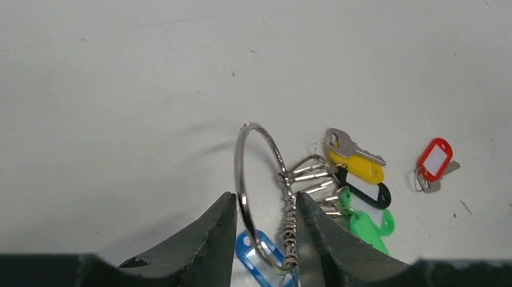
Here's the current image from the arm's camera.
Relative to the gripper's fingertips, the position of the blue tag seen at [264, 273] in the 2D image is lower.
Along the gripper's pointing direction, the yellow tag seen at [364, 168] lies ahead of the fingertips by 7 centimetres.
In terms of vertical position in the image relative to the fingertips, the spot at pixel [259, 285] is further down.
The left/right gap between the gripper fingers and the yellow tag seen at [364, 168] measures 7 centimetres right.
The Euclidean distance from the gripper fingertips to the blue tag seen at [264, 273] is 8 centimetres.
